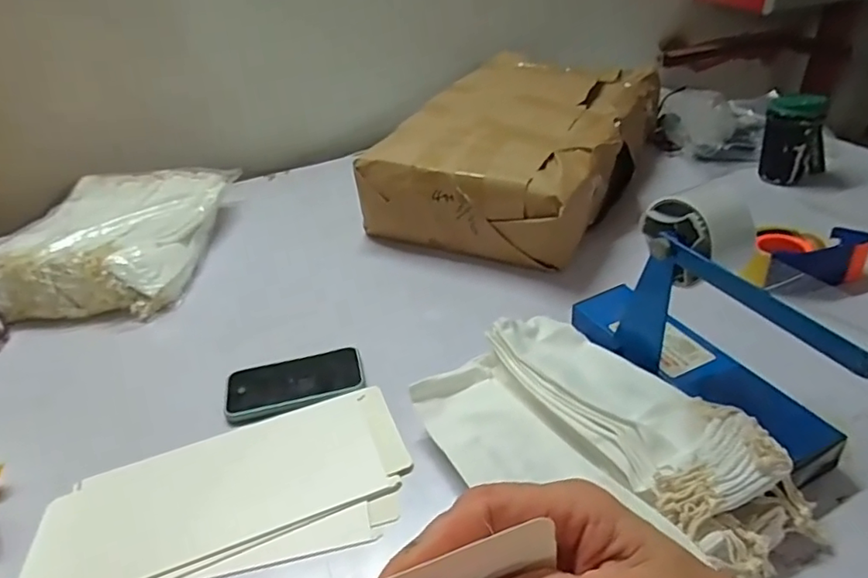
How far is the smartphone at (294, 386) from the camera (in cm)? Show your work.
Edge pixels: (225, 402), (362, 365)
True size parallel to the image plane: about 16.4 cm
Size in pixels = sqrt((362 - 225)^2 + (402 - 365)^2) = 142 px
Focal length: about 580 px
Depth = focal length * true size / size in pixels = 580 * 16.4 / 142 = 67.0 cm
